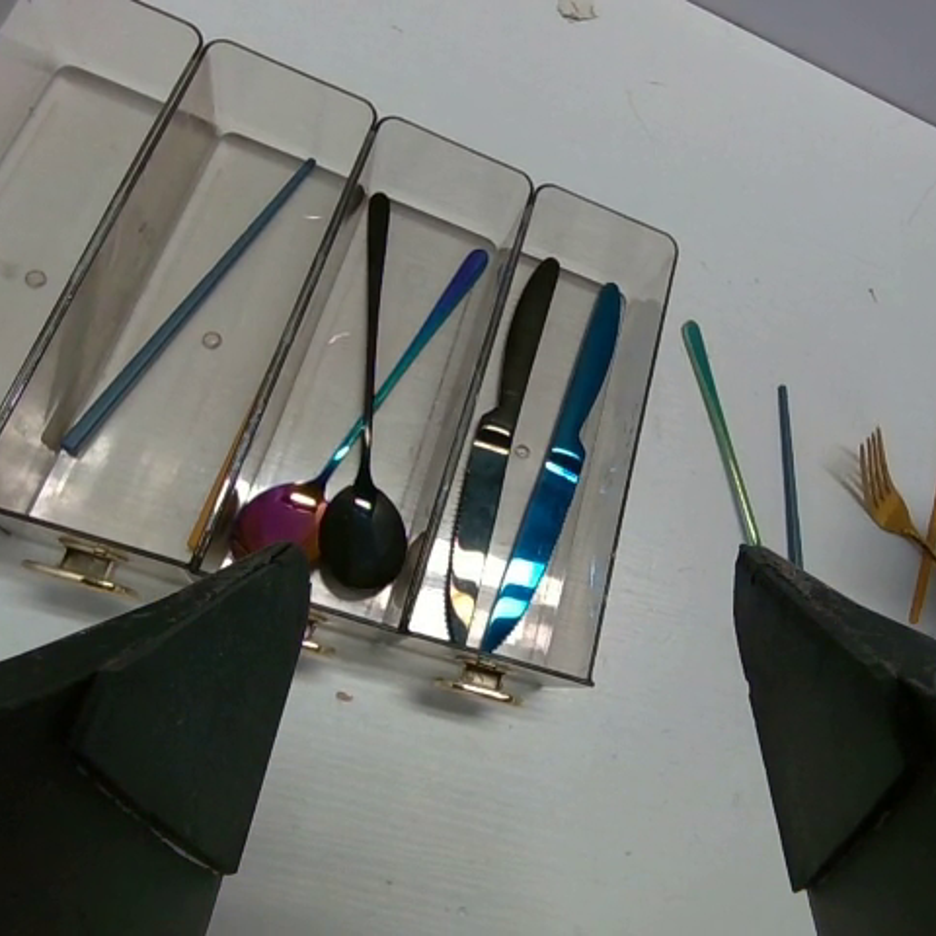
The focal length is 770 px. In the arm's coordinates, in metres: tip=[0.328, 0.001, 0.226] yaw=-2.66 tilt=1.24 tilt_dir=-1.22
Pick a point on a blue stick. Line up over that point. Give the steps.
Blue stick: at (88, 424)
Going straight down, the gripper lands at: (369, 658)
Gap right in the picture ≈ -0.128 m
Gap up in the picture ≈ 0.094 m
Picture right, in the arm's axes = (cos(yaw), sin(yaw)) = (cos(-2.66), sin(-2.66)) = (-0.886, -0.463)
Picture up, in the arm's axes = (-sin(yaw), cos(yaw)) = (0.463, -0.886)
Move = gap right · picture right + gap up · picture up = -0.128 · (-0.886, -0.463) + 0.094 · (0.463, -0.886) = (0.157, -0.024) m
New position = tip + move = (0.328, 0.001) + (0.157, -0.024) = (0.485, -0.023) m
Distance to move = √(0.157² + (-0.024)²) = 0.159 m
Lined up already (within 0.02 m)? 0.159 ≥ 0.02, so no
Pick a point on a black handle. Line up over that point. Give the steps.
Black handle: at (527, 326)
Going straight down, the gripper lands at: (369, 658)
Gap right in the picture ≈ 0.069 m
Gap up in the picture ≈ 0.175 m
Picture right, in the arm's axes = (cos(yaw), sin(yaw)) = (cos(-2.66), sin(-2.66)) = (-0.886, -0.463)
Picture up, in the arm's axes = (-sin(yaw), cos(yaw)) = (0.463, -0.886)
Move = gap right · picture right + gap up · picture up = 0.069 · (-0.886, -0.463) + 0.175 · (0.463, -0.886) = (0.020, -0.187) m
New position = tip + move = (0.328, 0.001) + (0.020, -0.187) = (0.348, -0.186) m
Distance to move = √(0.020² + (-0.187)²) = 0.188 m
Lined up already (within 0.02 m)? 0.188 ≥ 0.02, so no
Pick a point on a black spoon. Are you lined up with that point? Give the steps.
Black spoon: at (361, 537)
Going straight down, the gripper lands at: (369, 658)
Gap right in the picture ≈ -0.009 m
Gap up in the picture ≈ 0.050 m
Picture right, in the arm's axes = (cos(yaw), sin(yaw)) = (cos(-2.66), sin(-2.66)) = (-0.886, -0.463)
Picture up, in the arm's axes = (-sin(yaw), cos(yaw)) = (0.463, -0.886)
Move = gap right · picture right + gap up · picture up = -0.009 · (-0.886, -0.463) + 0.050 · (0.463, -0.886) = (0.031, -0.040) m
New position = tip + move = (0.328, 0.001) + (0.031, -0.040) = (0.359, -0.039) m
Distance to move = √(0.031² + (-0.040)²) = 0.051 m
Lined up (within 0.02 m)? 0.051 ≥ 0.02, so no
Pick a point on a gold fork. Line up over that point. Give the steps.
Gold fork: at (878, 496)
Going straight down, the gripper lands at: (369, 658)
Gap right in the picture ≈ 0.292 m
Gap up in the picture ≈ 0.103 m
Picture right, in the arm's axes = (cos(yaw), sin(yaw)) = (cos(-2.66), sin(-2.66)) = (-0.886, -0.463)
Picture up, in the arm's axes = (-sin(yaw), cos(yaw)) = (0.463, -0.886)
Move = gap right · picture right + gap up · picture up = 0.292 · (-0.886, -0.463) + 0.103 · (0.463, -0.886) = (-0.211, -0.226) m
New position = tip + move = (0.328, 0.001) + (-0.211, -0.226) = (0.117, -0.225) m
Distance to move = √((-0.211)² + (-0.226)²) = 0.309 m
Lined up already (within 0.02 m)? 0.309 ≥ 0.02, so no
